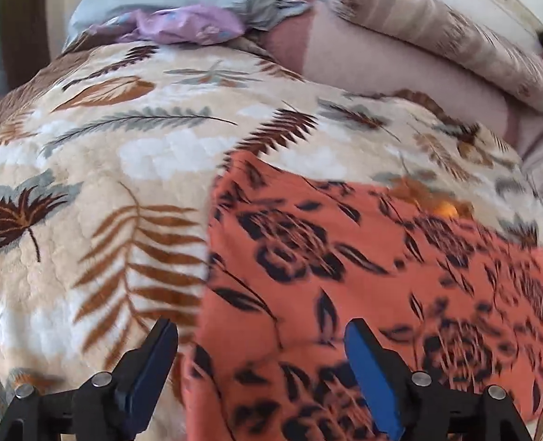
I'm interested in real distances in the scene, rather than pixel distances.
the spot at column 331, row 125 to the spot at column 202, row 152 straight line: 21 cm
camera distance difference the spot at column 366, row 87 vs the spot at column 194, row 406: 50 cm
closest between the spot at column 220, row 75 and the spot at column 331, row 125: the spot at column 331, row 125
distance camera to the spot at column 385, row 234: 23 cm
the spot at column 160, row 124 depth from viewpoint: 32 cm
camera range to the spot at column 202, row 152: 30 cm
